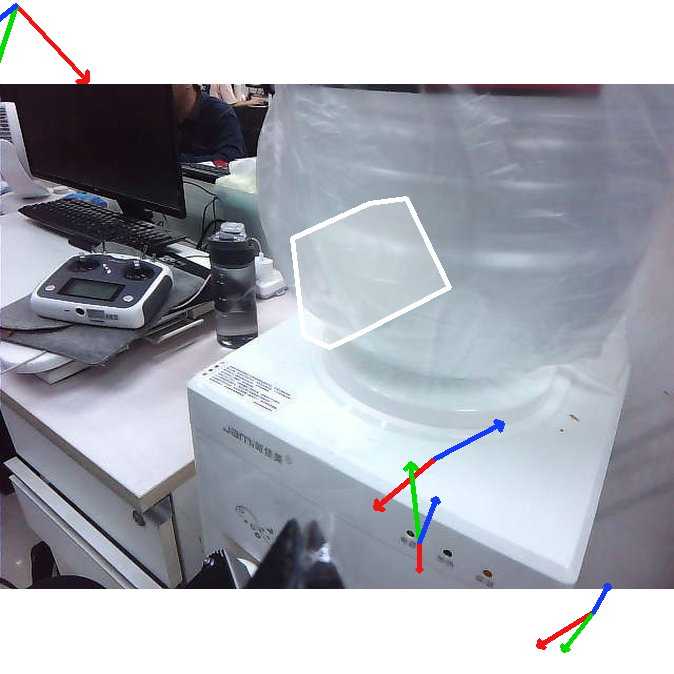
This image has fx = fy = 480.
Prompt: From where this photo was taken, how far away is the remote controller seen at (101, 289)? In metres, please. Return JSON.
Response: {"value_m": 0.724}

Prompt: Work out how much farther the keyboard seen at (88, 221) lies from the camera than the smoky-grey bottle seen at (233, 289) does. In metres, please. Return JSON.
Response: {"value_m": 0.325}

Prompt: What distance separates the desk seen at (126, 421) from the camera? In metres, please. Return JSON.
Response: {"value_m": 0.641}

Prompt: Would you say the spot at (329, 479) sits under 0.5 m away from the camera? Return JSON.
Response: {"value": true}

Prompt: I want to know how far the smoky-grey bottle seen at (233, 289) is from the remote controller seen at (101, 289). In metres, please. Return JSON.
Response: {"value_m": 0.192}

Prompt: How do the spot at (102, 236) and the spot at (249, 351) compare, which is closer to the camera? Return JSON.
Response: {"value": "spot at (249, 351)"}

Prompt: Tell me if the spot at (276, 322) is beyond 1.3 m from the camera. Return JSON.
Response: {"value": false}

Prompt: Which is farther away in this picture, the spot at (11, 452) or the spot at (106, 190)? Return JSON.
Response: {"value": "spot at (106, 190)"}

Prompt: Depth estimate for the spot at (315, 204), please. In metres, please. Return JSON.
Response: {"value_m": 0.272}

